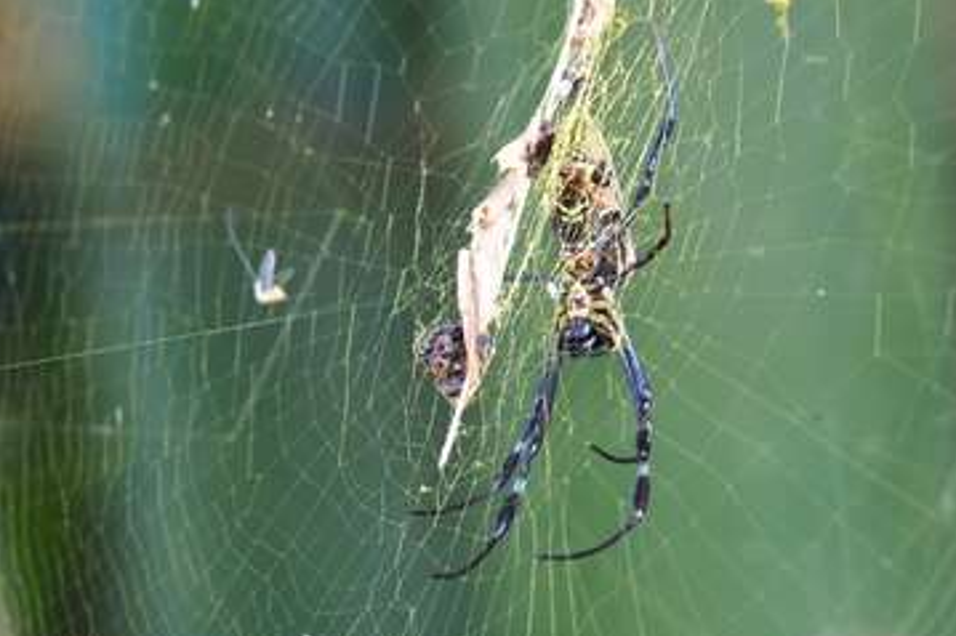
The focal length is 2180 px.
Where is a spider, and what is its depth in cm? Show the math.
Position in the image: (584, 325)
Edge pixels: (541, 554), (659, 38)
Apparent size = √((659 - 541)² + (554 - 38)²) = 529 px
Real size ≈ 9.1 cm
Depth = focal length · real size / apparent size = 2180 · 9.1 / 529 = 37.5 cm
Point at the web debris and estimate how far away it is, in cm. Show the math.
Position in the image: (259, 272)
Edge pixels: (225, 214), (280, 302)
Apparent size = √((280 - 225)² + (302 - 214)²) = 104 px
Real size ≈ 1.7 cm
Depth = focal length · real size / apparent size = 2180 · 1.7 / 104 = 35.6 cm
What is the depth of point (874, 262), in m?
0.34
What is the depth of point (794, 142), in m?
0.34
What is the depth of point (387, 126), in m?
0.33
